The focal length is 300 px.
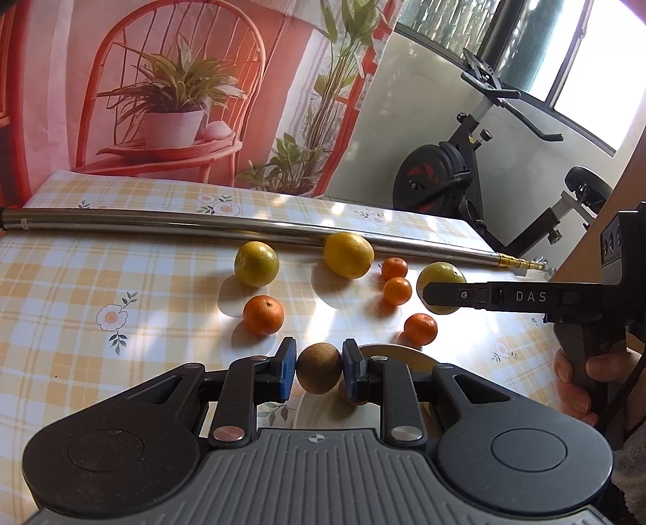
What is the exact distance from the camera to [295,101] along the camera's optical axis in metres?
0.743

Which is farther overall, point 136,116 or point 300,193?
point 300,193

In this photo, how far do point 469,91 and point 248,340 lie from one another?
176.3cm

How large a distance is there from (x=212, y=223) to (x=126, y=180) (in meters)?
0.211

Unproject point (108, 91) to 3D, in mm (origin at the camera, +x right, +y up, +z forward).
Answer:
(-366, 320, 361)

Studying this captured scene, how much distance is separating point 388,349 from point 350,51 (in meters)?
0.873

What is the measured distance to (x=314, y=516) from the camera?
0.125 ft

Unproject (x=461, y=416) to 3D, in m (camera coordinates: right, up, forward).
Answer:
(0.036, -0.035, 0.063)

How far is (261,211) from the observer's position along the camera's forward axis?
435mm

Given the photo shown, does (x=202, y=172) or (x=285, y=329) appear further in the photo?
(x=202, y=172)

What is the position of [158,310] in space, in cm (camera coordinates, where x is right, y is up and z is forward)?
(-14.8, -3.5, 25.5)

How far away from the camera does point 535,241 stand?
83.8 cm

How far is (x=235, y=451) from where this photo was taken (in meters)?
0.054

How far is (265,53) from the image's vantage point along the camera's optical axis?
21.79 inches

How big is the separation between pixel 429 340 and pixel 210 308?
0.236 meters

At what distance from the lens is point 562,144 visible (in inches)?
35.51

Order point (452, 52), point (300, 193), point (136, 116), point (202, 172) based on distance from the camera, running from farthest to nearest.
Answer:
point (452, 52)
point (300, 193)
point (202, 172)
point (136, 116)

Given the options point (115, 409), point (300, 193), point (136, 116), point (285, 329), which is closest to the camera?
point (115, 409)

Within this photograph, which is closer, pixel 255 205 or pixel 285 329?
pixel 285 329

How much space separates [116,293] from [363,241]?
0.280m

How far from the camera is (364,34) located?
70.9 cm

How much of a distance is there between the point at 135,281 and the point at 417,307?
339mm

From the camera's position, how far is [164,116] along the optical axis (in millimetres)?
488
